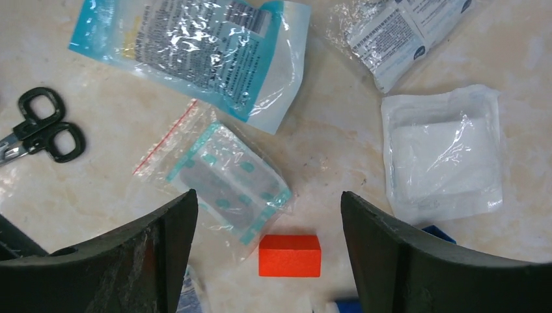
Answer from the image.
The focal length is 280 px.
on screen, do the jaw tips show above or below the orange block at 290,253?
above
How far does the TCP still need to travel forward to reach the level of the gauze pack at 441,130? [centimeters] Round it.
around 7 centimeters
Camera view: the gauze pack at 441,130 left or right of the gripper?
right
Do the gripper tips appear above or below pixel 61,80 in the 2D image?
below
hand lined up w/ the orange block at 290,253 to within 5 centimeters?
no
